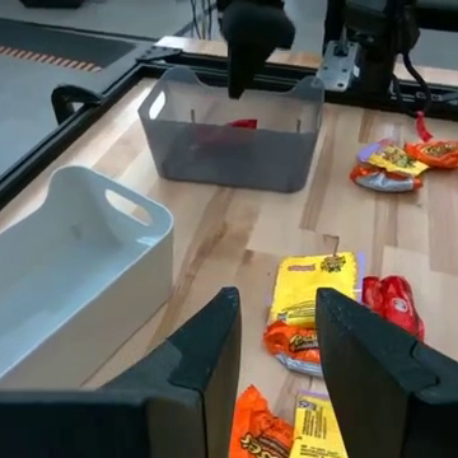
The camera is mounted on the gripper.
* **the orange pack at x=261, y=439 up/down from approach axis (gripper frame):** 16 cm down
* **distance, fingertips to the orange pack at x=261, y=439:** 19 cm
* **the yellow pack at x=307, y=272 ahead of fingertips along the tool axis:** 24 cm
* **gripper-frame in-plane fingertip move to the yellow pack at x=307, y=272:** 5 cm right and 10 cm down
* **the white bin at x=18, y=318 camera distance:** 35 cm
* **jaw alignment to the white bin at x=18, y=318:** 20 cm left and 13 cm down
